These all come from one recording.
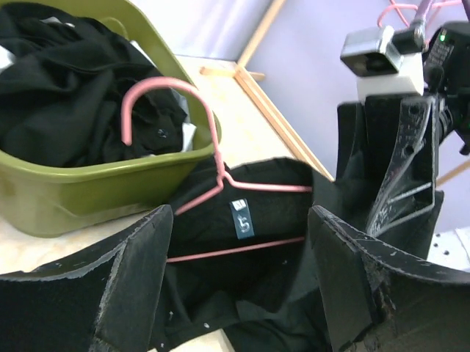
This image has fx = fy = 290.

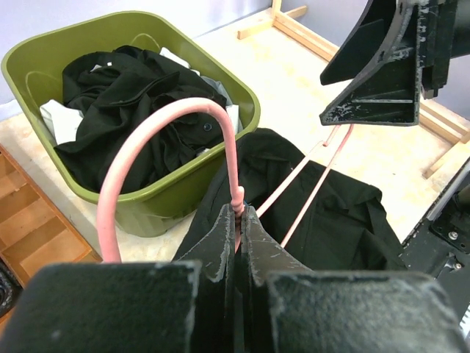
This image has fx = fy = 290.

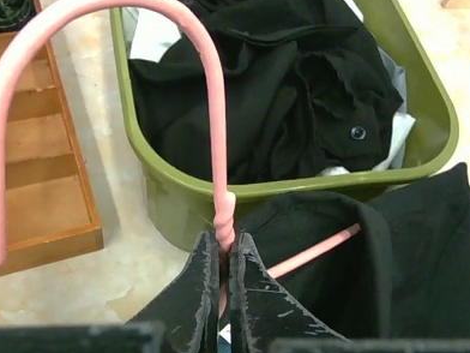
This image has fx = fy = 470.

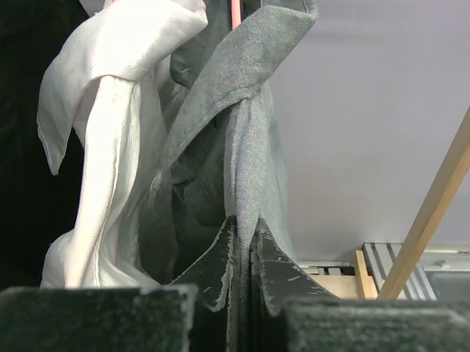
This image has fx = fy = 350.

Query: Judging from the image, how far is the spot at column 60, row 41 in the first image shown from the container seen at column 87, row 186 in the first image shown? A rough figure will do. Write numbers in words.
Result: two hundred twenty-three millimetres
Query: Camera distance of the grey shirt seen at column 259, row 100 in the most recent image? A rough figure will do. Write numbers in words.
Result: one hundred forty-six millimetres
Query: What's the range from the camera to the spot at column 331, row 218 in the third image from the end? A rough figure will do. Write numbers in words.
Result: four hundred sixty-four millimetres
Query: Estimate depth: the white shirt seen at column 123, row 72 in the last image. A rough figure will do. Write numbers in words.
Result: one hundred fifty-five millimetres
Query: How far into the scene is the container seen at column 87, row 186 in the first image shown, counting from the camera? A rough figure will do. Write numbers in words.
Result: two hundred eighty-four millimetres
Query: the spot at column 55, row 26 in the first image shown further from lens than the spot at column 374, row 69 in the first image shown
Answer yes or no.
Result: yes
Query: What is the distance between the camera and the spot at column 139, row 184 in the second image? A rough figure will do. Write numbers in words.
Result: three hundred fifty-six millimetres
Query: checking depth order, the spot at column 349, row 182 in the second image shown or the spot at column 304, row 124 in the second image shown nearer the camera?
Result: the spot at column 349, row 182 in the second image shown
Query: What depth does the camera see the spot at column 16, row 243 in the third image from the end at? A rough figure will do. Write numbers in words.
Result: four hundred three millimetres
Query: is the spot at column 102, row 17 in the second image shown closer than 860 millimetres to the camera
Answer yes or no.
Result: yes
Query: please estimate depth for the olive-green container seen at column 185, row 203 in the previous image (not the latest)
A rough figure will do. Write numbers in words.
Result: three hundred fifty-three millimetres
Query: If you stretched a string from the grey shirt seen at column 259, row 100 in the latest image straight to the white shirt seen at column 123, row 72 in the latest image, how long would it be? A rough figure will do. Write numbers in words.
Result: sixty-one millimetres
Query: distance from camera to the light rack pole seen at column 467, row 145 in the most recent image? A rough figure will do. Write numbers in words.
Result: two hundred ninety-five millimetres
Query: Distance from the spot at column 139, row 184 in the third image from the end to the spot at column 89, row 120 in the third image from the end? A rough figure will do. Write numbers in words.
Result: one hundred sixteen millimetres
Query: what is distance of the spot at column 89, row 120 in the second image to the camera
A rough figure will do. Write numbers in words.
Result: three hundred seventy-eight millimetres
